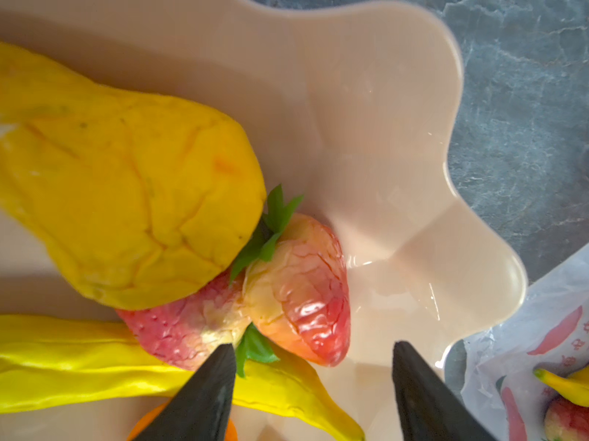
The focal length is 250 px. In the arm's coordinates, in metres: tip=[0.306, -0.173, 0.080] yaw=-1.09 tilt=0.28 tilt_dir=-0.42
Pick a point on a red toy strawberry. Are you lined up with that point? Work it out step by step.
Red toy strawberry: at (303, 291)
Where the gripper would land: (305, 352)
Offset right in the image ≈ -0.001 m
Offset up in the image ≈ 0.024 m
Image right, in the arm's axes = (cos(yaw), sin(yaw)) = (cos(-1.09), sin(-1.09)) = (0.462, -0.887)
Image up, in the arm's axes = (-sin(yaw), cos(yaw)) = (0.887, 0.462)
Move = offset right · image right + offset up · image up = -0.001 · (0.462, -0.887) + 0.024 · (0.887, 0.462) = (0.021, 0.012) m
New position = tip + move = (0.306, -0.173) + (0.021, 0.012) = (0.327, -0.161) m
Distance to move = √(0.021² + 0.012²) = 0.024 m
Lined up (within 0.02 m)? 0.024 ≥ 0.02, so no
